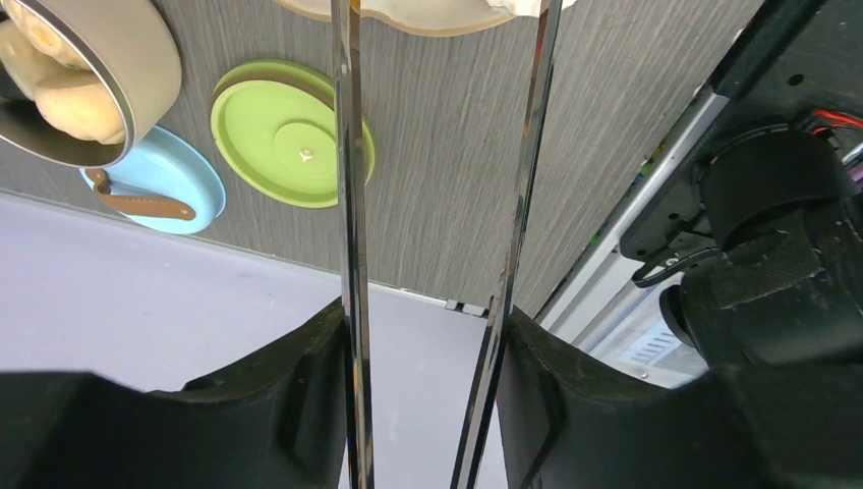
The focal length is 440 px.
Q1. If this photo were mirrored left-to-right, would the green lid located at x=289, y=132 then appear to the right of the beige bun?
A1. No.

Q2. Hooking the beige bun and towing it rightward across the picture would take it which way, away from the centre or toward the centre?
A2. Toward the centre.

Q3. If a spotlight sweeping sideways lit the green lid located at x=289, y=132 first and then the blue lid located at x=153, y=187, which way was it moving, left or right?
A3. Left.

